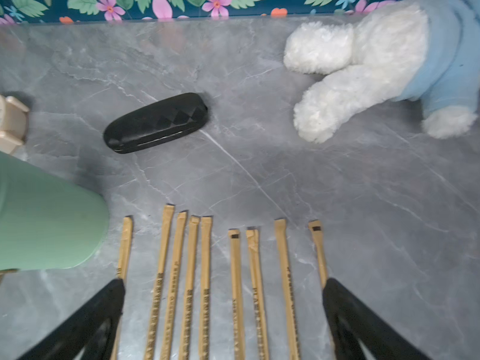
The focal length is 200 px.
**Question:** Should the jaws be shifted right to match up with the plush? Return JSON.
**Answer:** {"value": true}

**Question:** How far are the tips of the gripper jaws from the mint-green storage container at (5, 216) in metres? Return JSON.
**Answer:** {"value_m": 0.19}

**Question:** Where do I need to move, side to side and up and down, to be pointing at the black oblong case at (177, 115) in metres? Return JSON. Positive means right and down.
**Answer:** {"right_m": -0.06, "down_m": -0.03}

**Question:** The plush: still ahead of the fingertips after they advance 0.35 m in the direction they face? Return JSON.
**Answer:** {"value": false}

